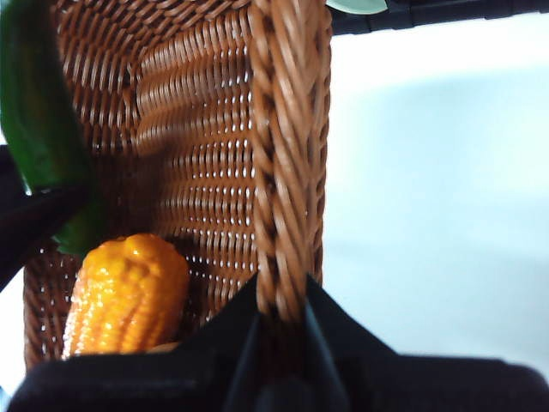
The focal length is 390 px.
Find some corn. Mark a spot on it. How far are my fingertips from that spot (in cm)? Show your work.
Where the fingertips would meet: at (284, 297), depth ≈ 12.3 cm
Corn: at (127, 296), depth ≈ 17.7 cm
Forward = object depth − fingertip depth = 17.7 − 12.3 = 5.4 cm
Right of the fingertips ≈ -7.1 cm
Down from the fingertips ≈ 1.2 cm
Total distance = √(forward² + right² + down²) = √(5.4² + (-7.1)² + 1.2²) = 9.0 cm
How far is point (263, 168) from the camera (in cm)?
10.6
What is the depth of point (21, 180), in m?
0.20
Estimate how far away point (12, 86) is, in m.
0.17
